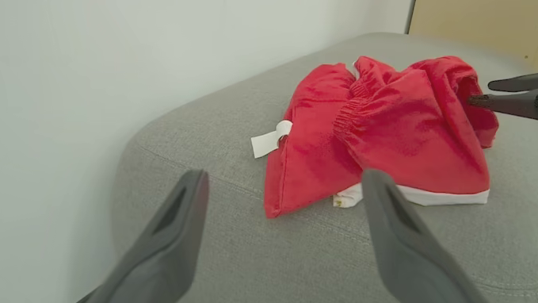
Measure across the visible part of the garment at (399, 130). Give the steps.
Real size ≈ 23.2 cm
Edges: (282, 139), (497, 124)
Apparent size = √((497 - 282)² + (139 - 124)²) = 216 px
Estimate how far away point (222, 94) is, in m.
0.63
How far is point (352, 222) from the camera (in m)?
0.38
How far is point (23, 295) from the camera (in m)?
0.51
